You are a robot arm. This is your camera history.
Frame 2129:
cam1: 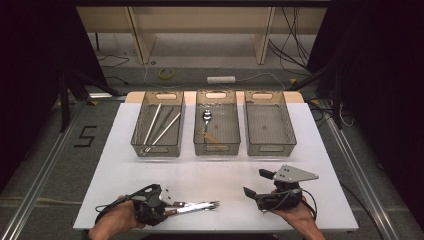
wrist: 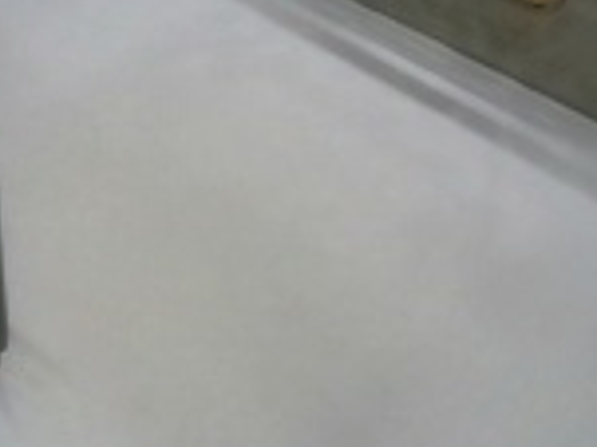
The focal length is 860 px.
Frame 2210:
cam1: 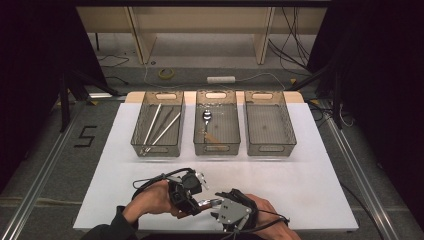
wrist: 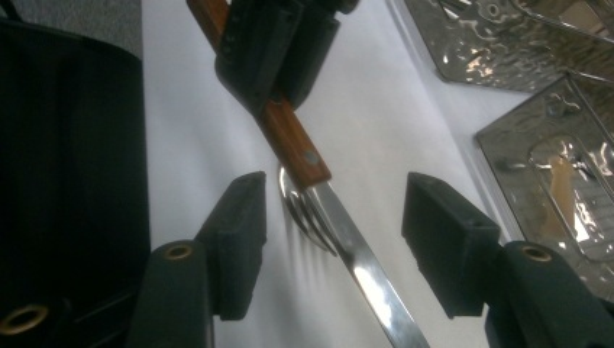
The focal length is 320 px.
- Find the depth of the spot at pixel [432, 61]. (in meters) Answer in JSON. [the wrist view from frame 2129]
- {"result_m": 0.281}
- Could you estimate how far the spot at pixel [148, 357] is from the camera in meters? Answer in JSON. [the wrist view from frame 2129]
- {"result_m": 0.215}
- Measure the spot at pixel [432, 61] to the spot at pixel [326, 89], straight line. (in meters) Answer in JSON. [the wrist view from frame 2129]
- {"result_m": 0.036}
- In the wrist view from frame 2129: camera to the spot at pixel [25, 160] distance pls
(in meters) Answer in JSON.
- {"result_m": 0.263}
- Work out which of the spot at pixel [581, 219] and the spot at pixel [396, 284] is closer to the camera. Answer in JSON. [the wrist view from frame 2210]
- {"result": "spot at pixel [396, 284]"}
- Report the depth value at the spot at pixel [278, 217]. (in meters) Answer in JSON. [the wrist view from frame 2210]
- {"result_m": 0.158}
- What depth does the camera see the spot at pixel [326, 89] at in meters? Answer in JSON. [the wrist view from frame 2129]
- {"result_m": 0.275}
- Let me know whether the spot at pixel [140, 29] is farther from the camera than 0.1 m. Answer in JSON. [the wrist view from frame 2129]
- {"result": true}
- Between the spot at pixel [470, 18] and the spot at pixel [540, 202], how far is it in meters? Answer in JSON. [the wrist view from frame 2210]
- {"result_m": 0.152}
